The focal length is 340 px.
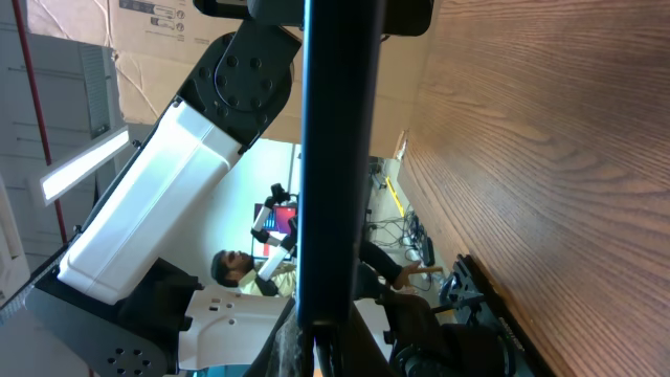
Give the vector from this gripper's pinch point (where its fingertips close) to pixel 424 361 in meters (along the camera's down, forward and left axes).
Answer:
(0.128, 0.220, -0.086)

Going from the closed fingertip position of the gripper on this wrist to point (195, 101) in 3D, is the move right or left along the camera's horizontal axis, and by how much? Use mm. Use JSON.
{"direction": "left", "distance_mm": 89}

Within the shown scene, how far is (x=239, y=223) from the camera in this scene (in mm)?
3576

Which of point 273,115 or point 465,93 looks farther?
point 465,93

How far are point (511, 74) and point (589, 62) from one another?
125 millimetres

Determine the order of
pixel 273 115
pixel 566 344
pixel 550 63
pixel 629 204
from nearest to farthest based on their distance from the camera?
1. pixel 273 115
2. pixel 629 204
3. pixel 566 344
4. pixel 550 63

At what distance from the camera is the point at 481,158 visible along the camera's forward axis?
501 mm

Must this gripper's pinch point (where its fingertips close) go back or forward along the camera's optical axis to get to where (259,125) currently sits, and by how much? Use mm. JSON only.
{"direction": "forward", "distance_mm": 127}

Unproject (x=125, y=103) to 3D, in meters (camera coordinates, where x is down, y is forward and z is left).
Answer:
(-0.177, 0.716, 0.439)

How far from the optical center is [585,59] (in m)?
0.339

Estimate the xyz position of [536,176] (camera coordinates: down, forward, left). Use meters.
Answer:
(-0.012, 0.385, -0.233)

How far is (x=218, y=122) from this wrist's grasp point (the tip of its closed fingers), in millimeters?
165

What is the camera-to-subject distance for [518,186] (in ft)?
1.351

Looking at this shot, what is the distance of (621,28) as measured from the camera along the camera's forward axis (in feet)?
1.003

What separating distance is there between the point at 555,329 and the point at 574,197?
0.132 metres

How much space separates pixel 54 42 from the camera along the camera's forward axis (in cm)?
253.3

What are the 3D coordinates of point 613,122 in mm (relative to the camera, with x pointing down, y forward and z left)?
(-58, 301, -252)

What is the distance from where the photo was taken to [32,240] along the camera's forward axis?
2.877 metres

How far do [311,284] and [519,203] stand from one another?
0.413 metres

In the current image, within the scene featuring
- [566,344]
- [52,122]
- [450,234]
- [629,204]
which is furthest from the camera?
[52,122]

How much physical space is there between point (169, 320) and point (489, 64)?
0.528 m

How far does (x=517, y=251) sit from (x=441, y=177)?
24.0 centimetres

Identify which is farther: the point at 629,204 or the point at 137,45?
the point at 137,45

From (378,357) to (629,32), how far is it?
1.263 ft

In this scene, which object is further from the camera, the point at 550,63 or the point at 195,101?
the point at 550,63

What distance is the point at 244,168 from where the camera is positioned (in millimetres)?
3443

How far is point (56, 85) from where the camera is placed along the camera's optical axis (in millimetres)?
2630
